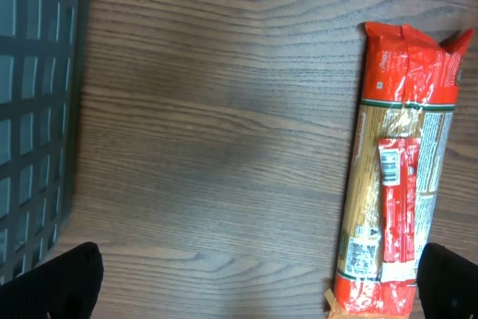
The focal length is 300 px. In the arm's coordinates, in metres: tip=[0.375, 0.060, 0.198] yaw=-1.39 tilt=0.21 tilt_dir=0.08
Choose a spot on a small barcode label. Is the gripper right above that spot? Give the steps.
Small barcode label: at (390, 154)
Spot straight below the gripper: (251, 137)
Error right in the image ≈ 0.119 m
Error up in the image ≈ -0.006 m
Image right, in the arm's axes = (cos(yaw), sin(yaw)) = (cos(-1.39), sin(-1.39)) = (0.180, -0.984)
Image up, in the arm's axes = (-sin(yaw), cos(yaw)) = (0.984, 0.180)
Move = error right * image right + error up * image up = 0.119 * (0.180, -0.984) + (-0.006) * (0.984, 0.180) = (0.016, -0.118) m
Goal = tip + move = (0.375, 0.060) + (0.016, -0.118) = (0.391, -0.058) m
Length of the move = sqrt(0.016^2 + (-0.118)^2) = 0.119 m
Lined up (within 0.02 m)? 0.119 >= 0.02, so no
